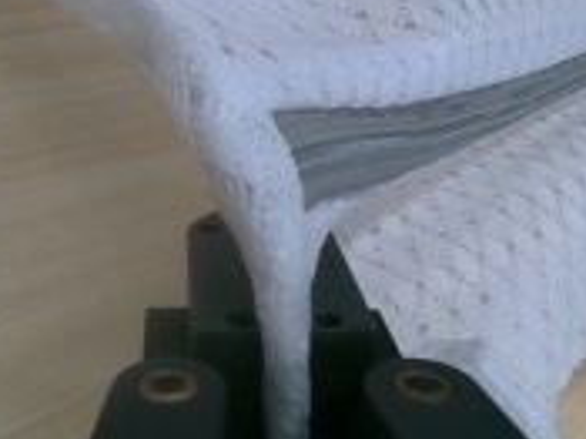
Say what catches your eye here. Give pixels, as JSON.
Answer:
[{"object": "mesh bag", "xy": [480, 8]}, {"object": "zipper", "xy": [493, 102]}]

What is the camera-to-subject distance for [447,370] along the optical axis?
76 mm

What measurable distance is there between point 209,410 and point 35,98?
9.6 cm

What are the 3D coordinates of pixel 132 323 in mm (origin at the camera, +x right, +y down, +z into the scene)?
(-32, 20, 139)

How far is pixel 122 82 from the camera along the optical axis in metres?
0.156

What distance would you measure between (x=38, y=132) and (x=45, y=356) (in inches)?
1.76

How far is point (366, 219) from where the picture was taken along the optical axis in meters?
0.159

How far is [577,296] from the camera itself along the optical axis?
7.48 inches

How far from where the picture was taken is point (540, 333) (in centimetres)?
18.2

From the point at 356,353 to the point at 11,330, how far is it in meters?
0.071

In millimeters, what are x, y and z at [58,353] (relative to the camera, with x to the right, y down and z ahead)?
(-43, 25, 128)

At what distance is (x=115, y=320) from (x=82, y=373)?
0.041 feet

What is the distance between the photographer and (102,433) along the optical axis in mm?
63

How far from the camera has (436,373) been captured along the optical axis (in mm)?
76

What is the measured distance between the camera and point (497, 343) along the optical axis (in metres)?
0.172
